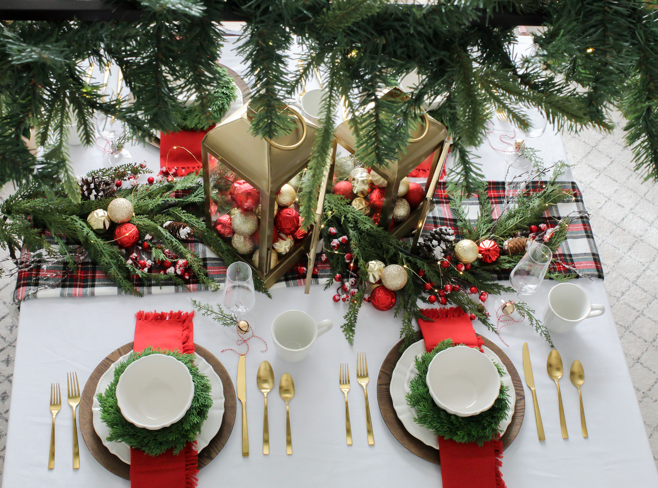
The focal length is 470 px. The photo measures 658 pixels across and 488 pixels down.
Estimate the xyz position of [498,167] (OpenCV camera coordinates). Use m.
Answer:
(0.47, -0.21, 1.28)

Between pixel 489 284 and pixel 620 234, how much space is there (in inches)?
52.8

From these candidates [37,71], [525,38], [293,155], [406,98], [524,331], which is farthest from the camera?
[525,38]

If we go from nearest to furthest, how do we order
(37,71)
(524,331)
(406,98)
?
(37,71)
(406,98)
(524,331)

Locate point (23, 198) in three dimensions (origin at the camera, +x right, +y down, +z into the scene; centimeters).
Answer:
(-67, -10, 102)

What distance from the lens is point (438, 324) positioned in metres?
1.02

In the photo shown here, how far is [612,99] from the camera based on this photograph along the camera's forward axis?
0.52 m

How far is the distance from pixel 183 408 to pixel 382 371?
0.40 meters

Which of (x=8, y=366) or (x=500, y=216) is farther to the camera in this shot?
(x=8, y=366)

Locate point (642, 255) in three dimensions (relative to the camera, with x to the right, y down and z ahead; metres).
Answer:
(1.35, 0.05, 2.01)

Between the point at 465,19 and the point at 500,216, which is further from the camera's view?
the point at 500,216

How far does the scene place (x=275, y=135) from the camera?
0.52m

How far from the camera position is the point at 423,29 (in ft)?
1.62

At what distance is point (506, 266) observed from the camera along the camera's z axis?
1.10 m

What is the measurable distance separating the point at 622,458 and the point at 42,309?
3.99 ft

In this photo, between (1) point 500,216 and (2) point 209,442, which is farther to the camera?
(1) point 500,216

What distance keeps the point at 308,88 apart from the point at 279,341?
792 millimetres

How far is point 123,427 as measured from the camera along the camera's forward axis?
0.81 meters

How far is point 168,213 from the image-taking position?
3.70 feet

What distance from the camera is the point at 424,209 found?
1075 mm

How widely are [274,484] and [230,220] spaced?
55cm

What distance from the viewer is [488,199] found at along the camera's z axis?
122 centimetres

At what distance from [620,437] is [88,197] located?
125cm
